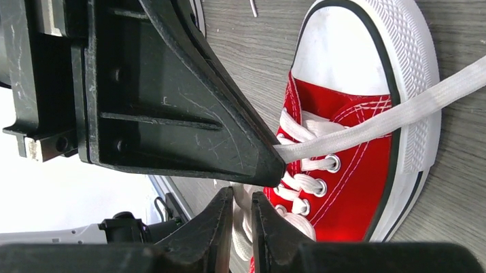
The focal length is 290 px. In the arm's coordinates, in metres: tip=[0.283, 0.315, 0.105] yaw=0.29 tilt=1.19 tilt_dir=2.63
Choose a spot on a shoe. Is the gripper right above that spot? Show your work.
Shoe: pixel (364, 102)
Where the gripper would land: (359, 176)
Error right in the image ≈ 0.034 m
Error up in the image ≈ 0.045 m
Image right, in the arm's axes = (cos(yaw), sin(yaw)) = (cos(0.29), sin(0.29)) = (0.958, 0.286)
Image up, in the arm's axes = (-sin(yaw), cos(yaw)) = (-0.286, 0.958)
Move = error right · image right + error up · image up = 0.034 · (0.958, 0.286) + 0.045 · (-0.286, 0.958) = (0.020, 0.053) m
Target = tip + move = (0.283, 0.315) + (0.020, 0.053) = (0.303, 0.368) m
Length of the move = √(0.020² + 0.053²) = 0.057 m
Lined up (within 0.02 m)? 0.057 ≥ 0.02, so no
